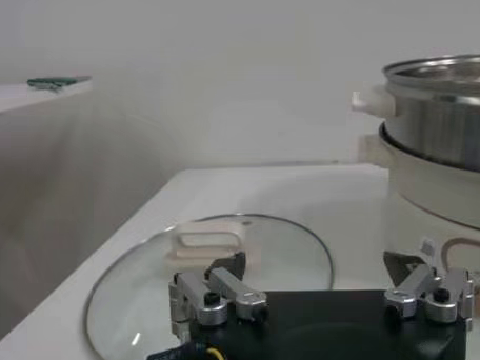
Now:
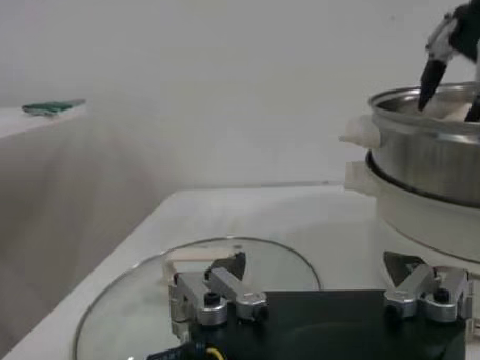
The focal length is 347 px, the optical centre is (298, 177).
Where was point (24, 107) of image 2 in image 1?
[29, 81]
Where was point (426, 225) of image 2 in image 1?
[443, 195]
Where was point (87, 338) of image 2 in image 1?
[97, 310]
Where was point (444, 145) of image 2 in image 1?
[463, 109]
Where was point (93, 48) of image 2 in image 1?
[97, 23]
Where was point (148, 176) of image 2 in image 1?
[156, 155]
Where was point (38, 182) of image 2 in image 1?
[46, 161]
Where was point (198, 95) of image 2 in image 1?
[205, 71]
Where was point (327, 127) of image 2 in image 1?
[337, 104]
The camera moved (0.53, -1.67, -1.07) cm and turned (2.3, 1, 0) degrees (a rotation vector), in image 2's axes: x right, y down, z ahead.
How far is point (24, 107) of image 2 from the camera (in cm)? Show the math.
Match in image 1: (29, 81)
Lens distortion: small
With the camera's turn undone = (29, 81) rotated by (-2.3, -1, 0) degrees = (22, 95)
Disparity in y = 95 - 107 = -12 px
Pixels from centre = 95 - 177 = -82 px
Depth = (focal length * move down - pixels from centre * move ahead) / disparity = (347 * (-1.67) - (-82) * (-1.07)) / (-12) = (-579.49 - 87.74) / (-12) = -667.23 / (-12) = 55.6 cm
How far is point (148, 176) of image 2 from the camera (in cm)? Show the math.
Match in image 1: (156, 155)
Lens distortion: small
With the camera's turn undone = (156, 155) rotated by (-2.3, -1, 0) degrees = (149, 169)
Disparity in y = 169 - 176 = -7 px, too small to triangulate
Depth by eye: about 77.0 cm
